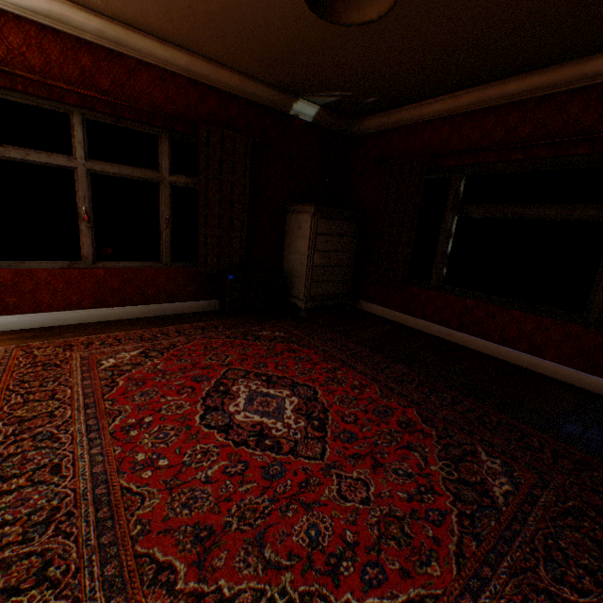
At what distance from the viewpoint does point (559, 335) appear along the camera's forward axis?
330cm

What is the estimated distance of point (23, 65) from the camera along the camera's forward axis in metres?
2.82

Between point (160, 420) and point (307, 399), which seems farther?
point (307, 399)

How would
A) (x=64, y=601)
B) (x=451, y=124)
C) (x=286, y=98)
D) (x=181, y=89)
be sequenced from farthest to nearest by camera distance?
(x=286, y=98), (x=451, y=124), (x=181, y=89), (x=64, y=601)

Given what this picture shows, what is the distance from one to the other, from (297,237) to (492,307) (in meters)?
2.86

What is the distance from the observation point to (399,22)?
2682 mm

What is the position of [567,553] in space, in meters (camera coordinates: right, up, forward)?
(1.23, -1.16, 1.39)

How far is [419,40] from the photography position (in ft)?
9.51

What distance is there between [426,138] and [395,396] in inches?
146

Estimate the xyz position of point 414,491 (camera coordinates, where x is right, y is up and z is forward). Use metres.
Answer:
(0.61, -1.03, 1.64)

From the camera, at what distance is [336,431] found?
2096 mm

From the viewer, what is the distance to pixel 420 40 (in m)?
2.91

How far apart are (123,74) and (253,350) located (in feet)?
10.8

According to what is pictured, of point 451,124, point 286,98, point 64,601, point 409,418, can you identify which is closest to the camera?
point 64,601

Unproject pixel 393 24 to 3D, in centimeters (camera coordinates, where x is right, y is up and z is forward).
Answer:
(83, 250, 272)

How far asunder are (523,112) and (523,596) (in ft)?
14.1

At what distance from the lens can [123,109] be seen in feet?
11.0

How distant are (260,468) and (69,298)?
3.18m

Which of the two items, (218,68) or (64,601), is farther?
(218,68)

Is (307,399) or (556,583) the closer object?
(556,583)

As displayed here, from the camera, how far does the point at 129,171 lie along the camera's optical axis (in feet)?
11.8

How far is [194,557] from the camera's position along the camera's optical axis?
1228 millimetres

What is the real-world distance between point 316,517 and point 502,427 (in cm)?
172
